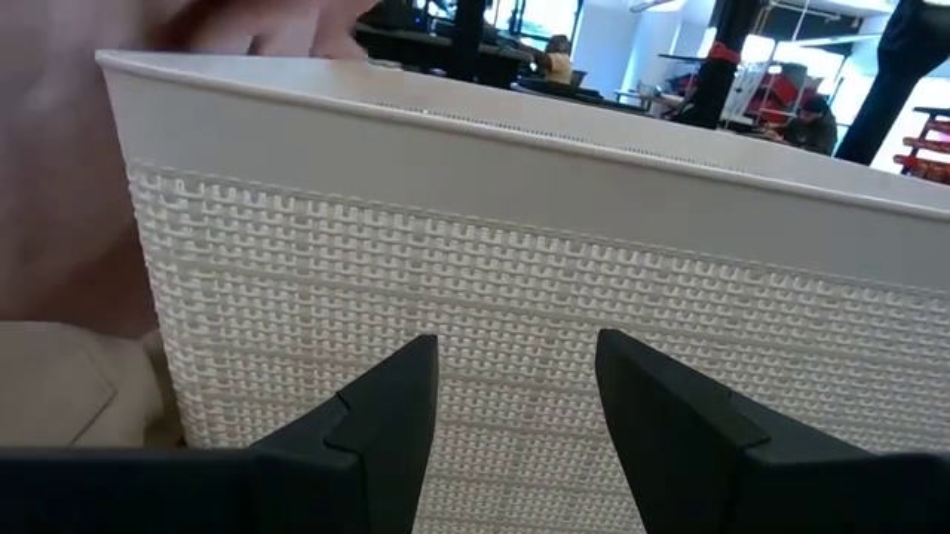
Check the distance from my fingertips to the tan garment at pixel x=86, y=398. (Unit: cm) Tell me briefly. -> 14.1 cm, roughly.
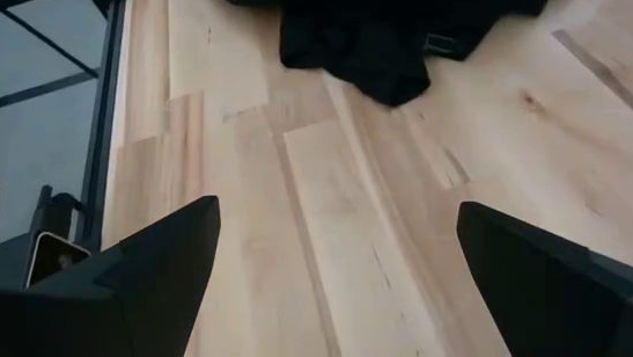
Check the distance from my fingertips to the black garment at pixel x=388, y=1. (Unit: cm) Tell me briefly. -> 25.1 cm, roughly.
